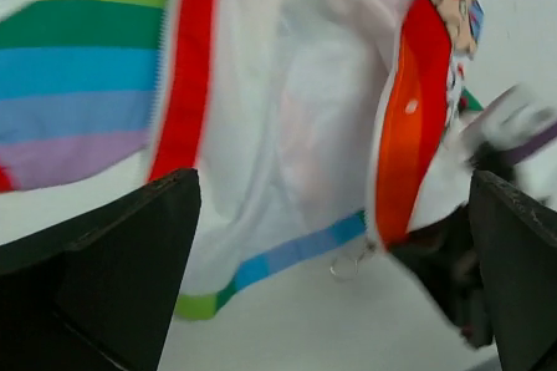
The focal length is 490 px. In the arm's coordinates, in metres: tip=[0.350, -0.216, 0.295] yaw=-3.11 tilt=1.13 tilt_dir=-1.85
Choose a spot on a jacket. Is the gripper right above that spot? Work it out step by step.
Jacket: at (299, 71)
Going straight down, the gripper lands at: (153, 191)
Gap right in the picture ≈ 0.123 m
Gap up in the picture ≈ 0.113 m
Picture right, in the arm's axes = (cos(yaw), sin(yaw)) = (cos(-3.11), sin(-3.11)) = (-1.000, -0.032)
Picture up, in the arm's axes = (-sin(yaw), cos(yaw)) = (0.032, -1.000)
Move = gap right · picture right + gap up · picture up = 0.123 · (-1.000, -0.032) + 0.113 · (0.032, -1.000) = (-0.119, -0.117) m
Target = tip + move = (0.350, -0.216) + (-0.119, -0.117) = (0.231, -0.333) m
Length of the move = √((-0.119)² + (-0.117)²) = 0.167 m
Lined up (within 0.02 m)? 0.167 ≥ 0.02, so no
